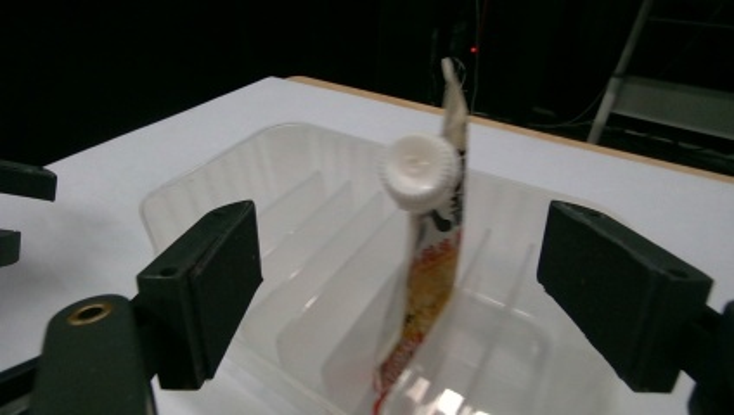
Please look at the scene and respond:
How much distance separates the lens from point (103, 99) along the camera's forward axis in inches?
36.45

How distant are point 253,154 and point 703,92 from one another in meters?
1.594

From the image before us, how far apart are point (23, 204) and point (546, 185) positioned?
50.4cm

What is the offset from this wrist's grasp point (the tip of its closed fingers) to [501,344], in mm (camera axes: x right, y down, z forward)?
(74, 76, 118)

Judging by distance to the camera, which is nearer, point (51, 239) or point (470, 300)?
point (470, 300)

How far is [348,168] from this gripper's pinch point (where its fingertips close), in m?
0.161

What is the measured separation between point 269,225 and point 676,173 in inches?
15.55

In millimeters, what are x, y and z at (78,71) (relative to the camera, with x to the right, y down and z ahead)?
(-668, -319, 868)

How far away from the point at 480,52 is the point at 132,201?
5.845 ft

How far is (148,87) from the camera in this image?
39.54 inches

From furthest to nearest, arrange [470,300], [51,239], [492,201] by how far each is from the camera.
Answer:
1. [51,239]
2. [470,300]
3. [492,201]

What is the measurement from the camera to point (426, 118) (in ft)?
1.593

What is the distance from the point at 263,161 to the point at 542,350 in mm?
222

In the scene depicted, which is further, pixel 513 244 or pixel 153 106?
pixel 153 106

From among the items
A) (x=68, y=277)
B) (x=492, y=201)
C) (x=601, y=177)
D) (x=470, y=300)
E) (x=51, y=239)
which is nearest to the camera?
(x=492, y=201)

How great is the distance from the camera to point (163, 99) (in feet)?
3.444

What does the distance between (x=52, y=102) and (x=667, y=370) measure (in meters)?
1.126

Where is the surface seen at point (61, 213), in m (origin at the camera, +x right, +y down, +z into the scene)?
(-0.285, 0.005, 0.349)

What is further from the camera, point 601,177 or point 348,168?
point 601,177

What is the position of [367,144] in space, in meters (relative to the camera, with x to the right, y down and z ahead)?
(0.002, -0.043, 0.251)

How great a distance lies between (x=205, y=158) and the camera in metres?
0.424

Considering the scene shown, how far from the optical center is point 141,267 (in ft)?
0.958

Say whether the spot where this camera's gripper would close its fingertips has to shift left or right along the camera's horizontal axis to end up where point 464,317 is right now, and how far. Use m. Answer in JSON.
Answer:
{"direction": "right", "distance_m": 0.056}

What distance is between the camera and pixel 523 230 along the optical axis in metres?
0.212

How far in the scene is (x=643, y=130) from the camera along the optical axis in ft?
5.145

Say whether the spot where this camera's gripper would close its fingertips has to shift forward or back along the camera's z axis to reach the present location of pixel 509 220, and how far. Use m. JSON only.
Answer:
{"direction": "forward", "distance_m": 0.103}

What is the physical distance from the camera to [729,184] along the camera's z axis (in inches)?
14.03
